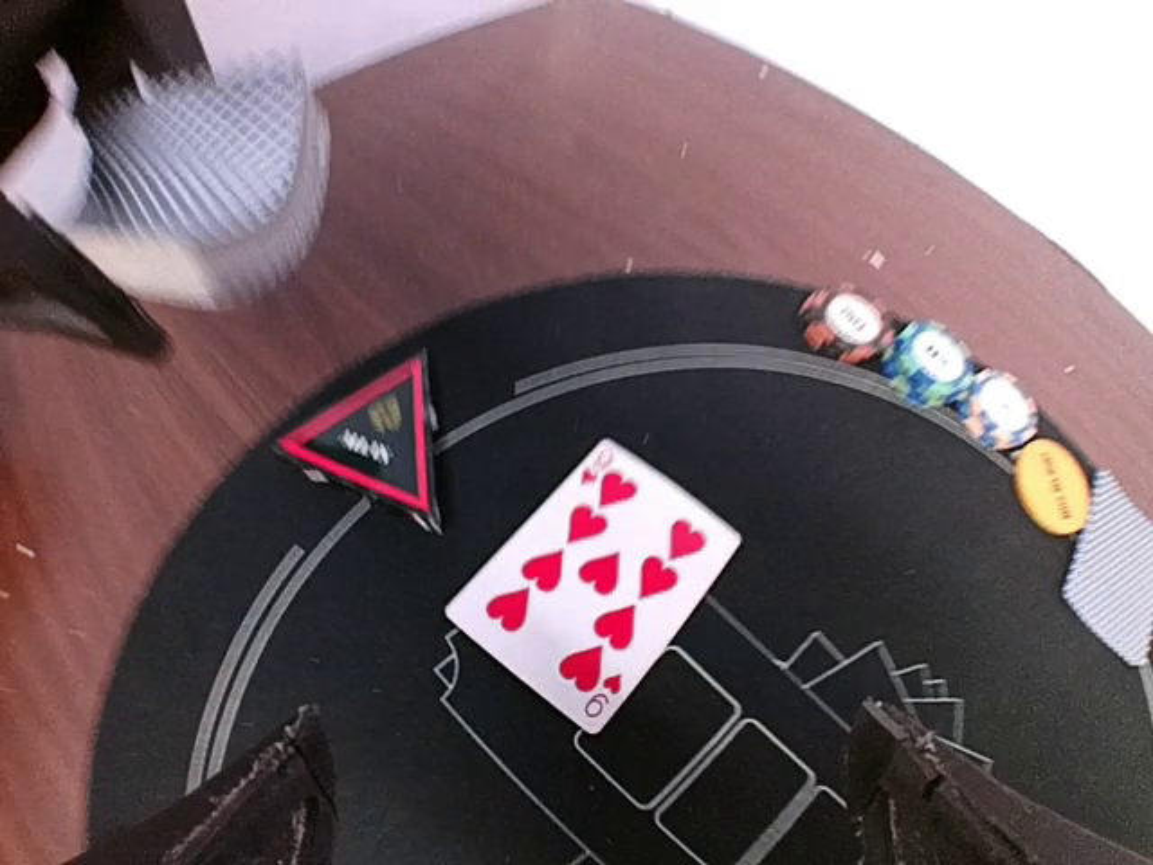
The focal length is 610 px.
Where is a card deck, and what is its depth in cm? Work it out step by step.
Position in the image: (579, 604)
Edges: (526, 522), (670, 639)
Size in the image = √((670 - 526)² + (639 - 522)²) = 186 px
Actual size ≈ 6.2 cm
Distance = focal length · actual size / size in the image = 610 · 6.2 / 186 = 20.3 cm
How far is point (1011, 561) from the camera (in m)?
0.212
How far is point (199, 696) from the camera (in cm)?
16.1
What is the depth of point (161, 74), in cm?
10.7
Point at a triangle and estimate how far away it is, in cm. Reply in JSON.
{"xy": [370, 442], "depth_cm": 20.4}
